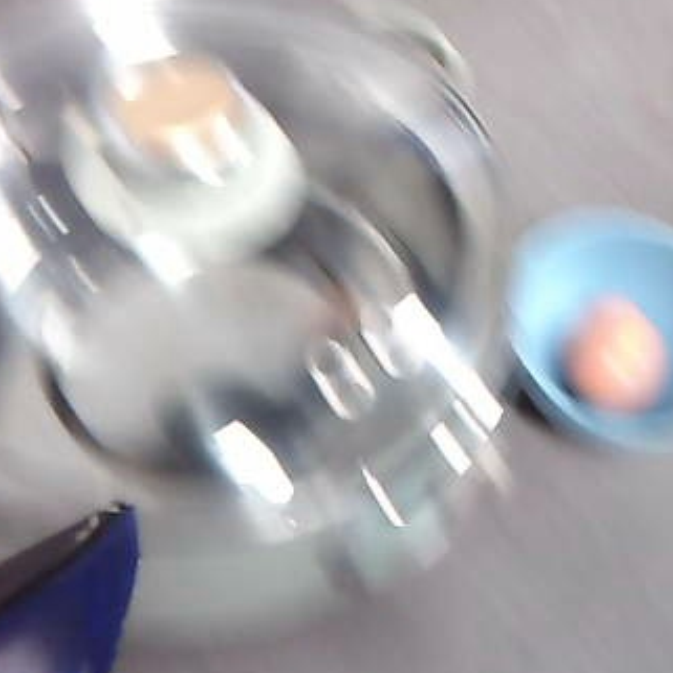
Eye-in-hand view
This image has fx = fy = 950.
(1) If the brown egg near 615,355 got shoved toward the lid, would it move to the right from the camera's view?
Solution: no
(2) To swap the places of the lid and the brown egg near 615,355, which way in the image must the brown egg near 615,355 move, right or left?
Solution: left
